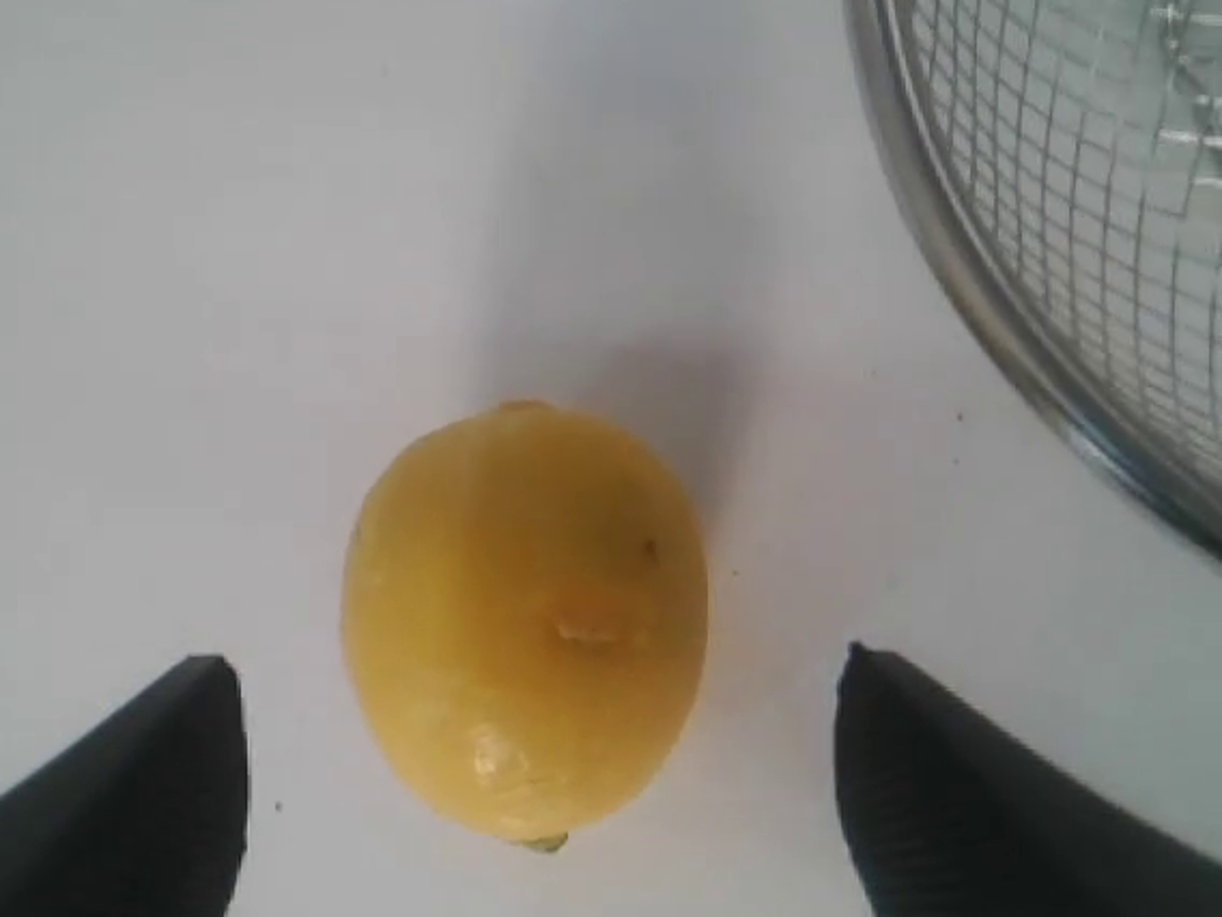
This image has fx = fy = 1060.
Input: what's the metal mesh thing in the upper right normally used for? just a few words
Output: straining or holding food
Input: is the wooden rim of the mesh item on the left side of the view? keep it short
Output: no, the rim is metal and on the right
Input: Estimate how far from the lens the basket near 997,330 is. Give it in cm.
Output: 12.4 cm
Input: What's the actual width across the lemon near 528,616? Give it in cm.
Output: 5.9 cm
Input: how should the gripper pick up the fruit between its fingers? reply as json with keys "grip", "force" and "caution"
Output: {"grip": "close both fingers evenly on its left and right sides", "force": "gentle but firm", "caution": "don't squeeze hard enough to bruise or split the skin"}
